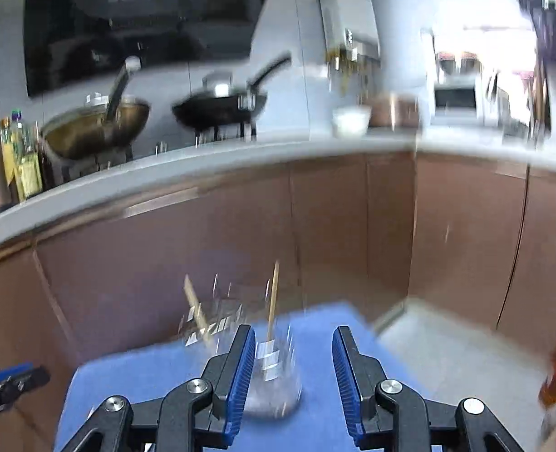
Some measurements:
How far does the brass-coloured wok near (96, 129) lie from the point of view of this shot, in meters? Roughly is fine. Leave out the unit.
0.55
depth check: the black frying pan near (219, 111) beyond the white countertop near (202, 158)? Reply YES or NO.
YES
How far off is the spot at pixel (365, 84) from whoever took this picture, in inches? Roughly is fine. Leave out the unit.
60
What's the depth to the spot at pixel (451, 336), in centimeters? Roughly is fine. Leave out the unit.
95
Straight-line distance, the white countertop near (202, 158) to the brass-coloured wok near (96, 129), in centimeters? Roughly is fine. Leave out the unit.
31
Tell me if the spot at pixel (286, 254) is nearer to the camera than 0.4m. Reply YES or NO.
NO
